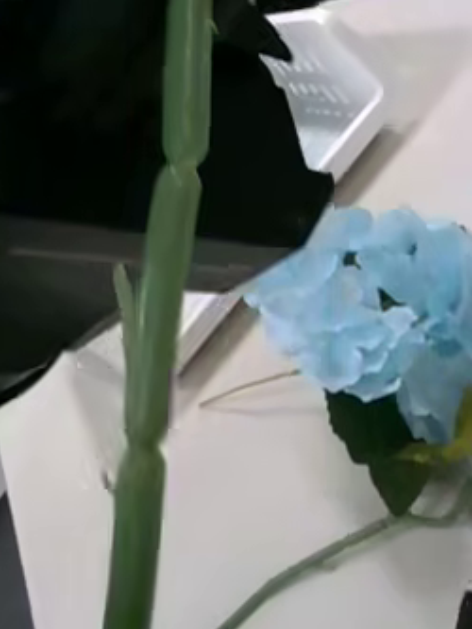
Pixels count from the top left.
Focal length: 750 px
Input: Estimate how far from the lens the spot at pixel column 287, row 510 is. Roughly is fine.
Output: 48 centimeters.
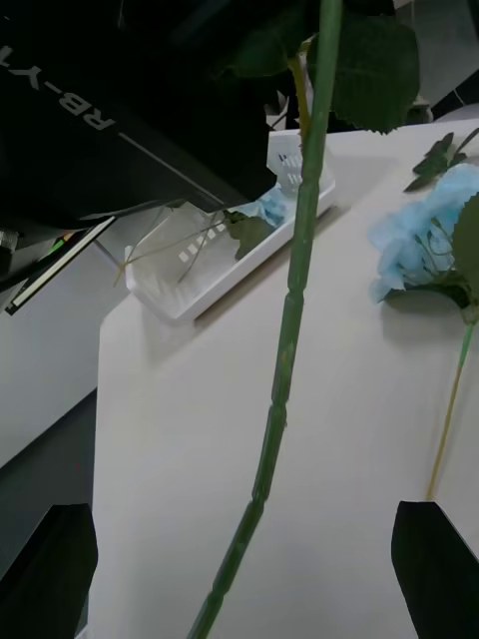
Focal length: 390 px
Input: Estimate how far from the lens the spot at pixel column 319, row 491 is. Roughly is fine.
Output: 30 centimeters.
